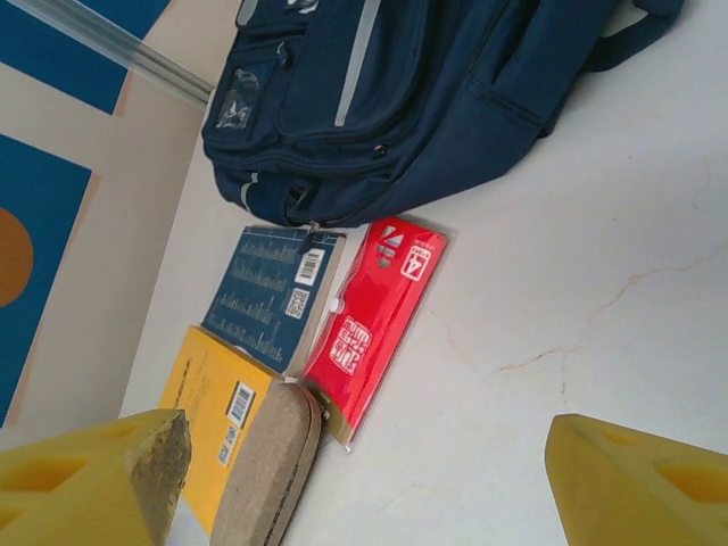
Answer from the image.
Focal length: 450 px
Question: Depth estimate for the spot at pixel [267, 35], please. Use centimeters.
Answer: The depth is 47.2 centimeters.

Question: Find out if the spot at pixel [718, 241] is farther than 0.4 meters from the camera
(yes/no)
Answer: No

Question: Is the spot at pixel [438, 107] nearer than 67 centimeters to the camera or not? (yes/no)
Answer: Yes

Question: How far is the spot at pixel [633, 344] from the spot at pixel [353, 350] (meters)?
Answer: The distance is about 0.183 meters.

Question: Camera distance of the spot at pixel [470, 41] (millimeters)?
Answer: Roughly 253 millimeters from the viewpoint.

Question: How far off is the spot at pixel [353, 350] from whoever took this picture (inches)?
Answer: 13.0 inches or so.

